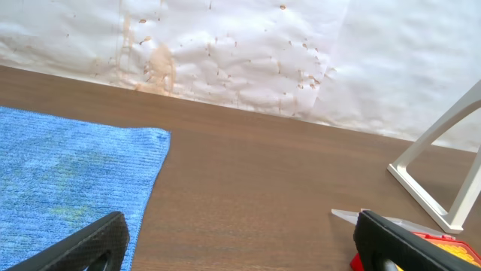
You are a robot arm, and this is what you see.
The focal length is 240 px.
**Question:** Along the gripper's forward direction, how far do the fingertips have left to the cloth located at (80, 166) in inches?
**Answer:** 7.6 inches in the pointing direction.

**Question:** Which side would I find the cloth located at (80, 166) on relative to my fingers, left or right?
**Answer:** Should be left.

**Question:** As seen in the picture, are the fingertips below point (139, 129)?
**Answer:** Yes.

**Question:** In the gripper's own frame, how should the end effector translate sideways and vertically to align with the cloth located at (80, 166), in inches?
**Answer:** It's 8.8 inches left and 4.4 inches down in the gripper's frame.

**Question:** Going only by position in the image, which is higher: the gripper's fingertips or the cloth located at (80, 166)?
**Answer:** The cloth located at (80, 166) is higher in the image.

